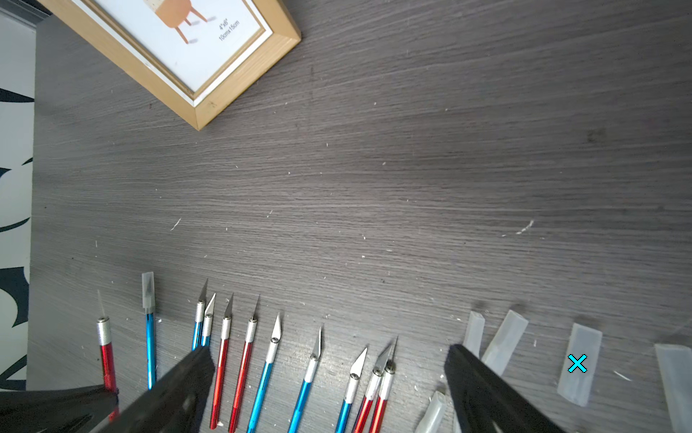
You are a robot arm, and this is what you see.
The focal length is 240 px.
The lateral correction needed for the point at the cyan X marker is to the right.
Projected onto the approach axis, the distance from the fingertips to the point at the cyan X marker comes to 3 cm.
